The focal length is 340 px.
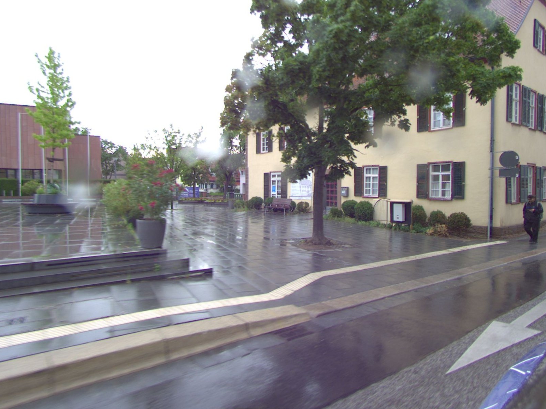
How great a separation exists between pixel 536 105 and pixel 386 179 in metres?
6.85

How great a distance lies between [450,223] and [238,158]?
23.1 m

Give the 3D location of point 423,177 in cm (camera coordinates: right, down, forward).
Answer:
(673, -115, 1572)

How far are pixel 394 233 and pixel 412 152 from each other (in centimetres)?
387

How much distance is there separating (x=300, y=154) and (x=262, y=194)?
53.2ft

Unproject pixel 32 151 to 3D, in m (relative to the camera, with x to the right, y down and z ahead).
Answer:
(-26.38, -5.61, 35.27)

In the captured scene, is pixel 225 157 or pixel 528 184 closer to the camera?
pixel 528 184

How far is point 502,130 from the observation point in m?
13.3

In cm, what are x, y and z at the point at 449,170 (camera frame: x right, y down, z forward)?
(747, -140, 1495)

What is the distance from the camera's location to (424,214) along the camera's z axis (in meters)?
15.0

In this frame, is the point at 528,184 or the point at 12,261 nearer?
the point at 12,261

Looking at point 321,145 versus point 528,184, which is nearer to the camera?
point 321,145

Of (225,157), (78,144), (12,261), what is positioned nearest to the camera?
(12,261)

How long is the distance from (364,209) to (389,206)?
3.76 feet

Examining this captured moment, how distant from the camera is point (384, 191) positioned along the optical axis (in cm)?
1724

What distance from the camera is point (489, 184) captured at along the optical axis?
13.8 metres

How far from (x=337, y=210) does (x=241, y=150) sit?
20.3 meters

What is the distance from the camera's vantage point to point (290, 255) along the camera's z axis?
28.3 ft

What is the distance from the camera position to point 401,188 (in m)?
17.4

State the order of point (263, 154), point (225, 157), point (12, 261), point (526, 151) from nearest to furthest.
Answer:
1. point (12, 261)
2. point (526, 151)
3. point (263, 154)
4. point (225, 157)

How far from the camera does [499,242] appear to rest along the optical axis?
1209 centimetres

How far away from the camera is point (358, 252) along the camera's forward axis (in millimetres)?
9323

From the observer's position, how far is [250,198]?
80.8 feet
